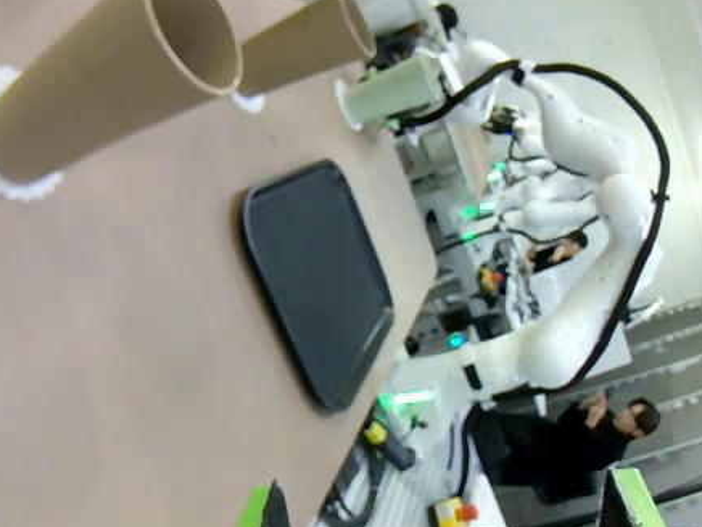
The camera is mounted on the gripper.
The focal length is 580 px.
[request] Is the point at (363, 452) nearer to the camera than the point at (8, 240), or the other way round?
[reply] the point at (8, 240)
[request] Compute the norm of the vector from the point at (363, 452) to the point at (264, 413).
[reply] about 0.523 m
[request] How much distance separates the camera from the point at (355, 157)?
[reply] about 0.993 m
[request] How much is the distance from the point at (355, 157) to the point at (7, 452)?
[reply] about 0.794 m
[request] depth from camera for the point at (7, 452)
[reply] about 0.278 m
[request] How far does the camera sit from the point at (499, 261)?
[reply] about 2.883 m
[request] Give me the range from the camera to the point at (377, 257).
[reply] about 0.900 m
